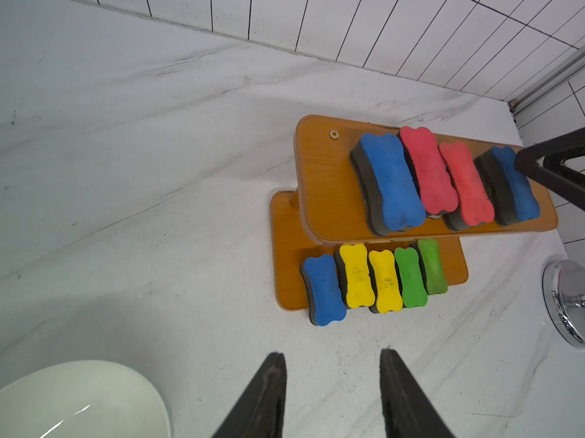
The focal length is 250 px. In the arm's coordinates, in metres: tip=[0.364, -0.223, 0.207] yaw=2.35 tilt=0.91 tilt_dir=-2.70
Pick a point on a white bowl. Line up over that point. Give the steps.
White bowl: at (68, 399)
Where the gripper would land: (256, 336)
Gap right in the picture: about -0.143 m
Gap up in the picture: about -0.040 m
Picture right, in the arm's axes = (cos(yaw), sin(yaw)) = (cos(2.35), sin(2.35)) = (-0.703, 0.711)
Picture up, in the arm's axes = (-sin(yaw), cos(yaw)) = (-0.711, -0.703)
Move = gap right * picture right + gap up * picture up = -0.143 * (-0.703, 0.711) + (-0.040) * (-0.711, -0.703) = (0.129, -0.074) m
Goal = tip + move = (0.364, -0.223) + (0.129, -0.074) = (0.493, -0.297) m
Distance to move = sqrt(0.129^2 + (-0.074)^2) = 0.149 m
Lined up before moving (within 0.02 m)? 0.149 >= 0.02, so no
